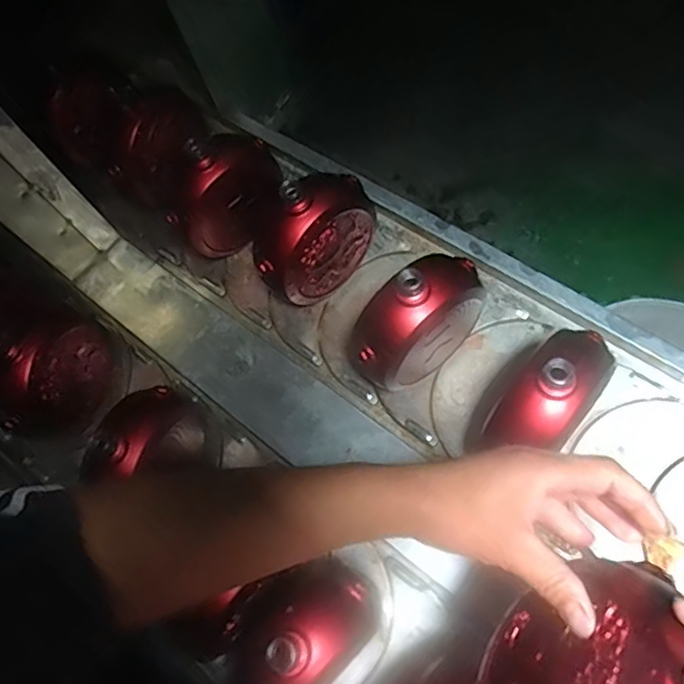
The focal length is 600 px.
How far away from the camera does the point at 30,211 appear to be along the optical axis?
0.65 m

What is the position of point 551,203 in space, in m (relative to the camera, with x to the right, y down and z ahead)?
(0.506, -0.335, 1.454)

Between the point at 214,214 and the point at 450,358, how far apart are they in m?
0.30

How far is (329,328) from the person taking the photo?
0.68 meters

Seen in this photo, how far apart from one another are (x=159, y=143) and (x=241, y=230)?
0.434 feet

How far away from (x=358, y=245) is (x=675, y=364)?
1.107ft

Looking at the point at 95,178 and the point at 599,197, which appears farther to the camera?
the point at 599,197

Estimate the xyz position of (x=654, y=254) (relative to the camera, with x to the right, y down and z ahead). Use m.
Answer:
(0.726, -0.203, 1.398)

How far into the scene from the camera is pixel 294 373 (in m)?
0.65

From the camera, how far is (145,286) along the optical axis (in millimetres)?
732

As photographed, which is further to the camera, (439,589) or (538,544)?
(439,589)

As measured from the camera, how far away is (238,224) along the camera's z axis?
0.68 m

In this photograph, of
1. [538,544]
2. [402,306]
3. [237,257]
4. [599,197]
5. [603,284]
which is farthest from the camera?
[599,197]

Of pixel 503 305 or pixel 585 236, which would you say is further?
pixel 585 236

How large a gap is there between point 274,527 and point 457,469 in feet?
0.35

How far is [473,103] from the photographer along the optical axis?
144.6 centimetres

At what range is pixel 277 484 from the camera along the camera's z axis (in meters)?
0.35

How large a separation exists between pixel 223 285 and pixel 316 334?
5.31 inches

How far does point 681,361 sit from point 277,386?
1.329 feet

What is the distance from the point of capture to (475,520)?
1.059ft

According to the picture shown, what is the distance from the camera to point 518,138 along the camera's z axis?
4.777ft

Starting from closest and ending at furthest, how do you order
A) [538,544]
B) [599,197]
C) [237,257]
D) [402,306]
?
[538,544]
[402,306]
[237,257]
[599,197]

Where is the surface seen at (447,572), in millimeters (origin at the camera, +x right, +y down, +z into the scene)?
(98, 214, 560)
